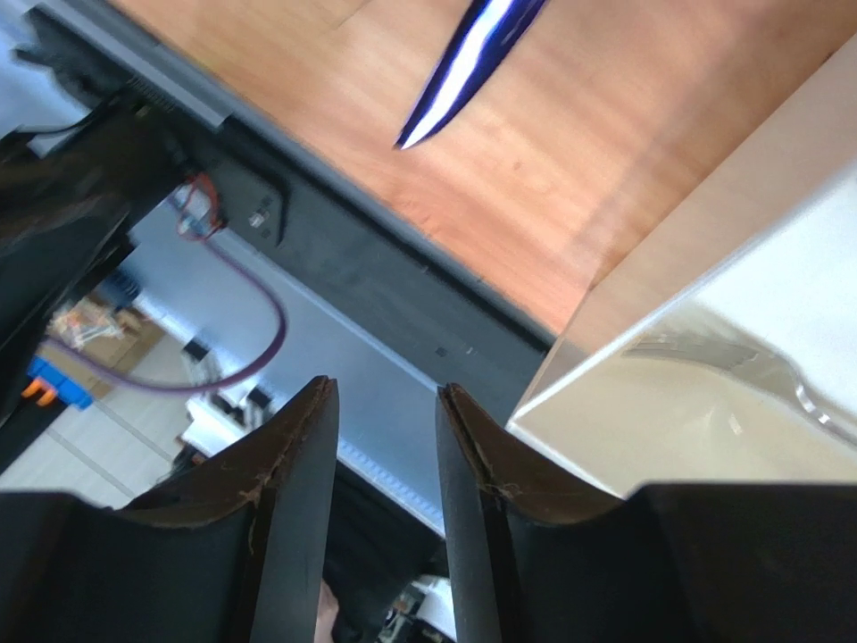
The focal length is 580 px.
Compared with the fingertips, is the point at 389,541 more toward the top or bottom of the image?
bottom
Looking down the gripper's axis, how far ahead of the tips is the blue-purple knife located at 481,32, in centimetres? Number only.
11.5
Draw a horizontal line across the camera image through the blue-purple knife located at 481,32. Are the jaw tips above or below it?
below
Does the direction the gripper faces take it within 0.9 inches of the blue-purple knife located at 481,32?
no
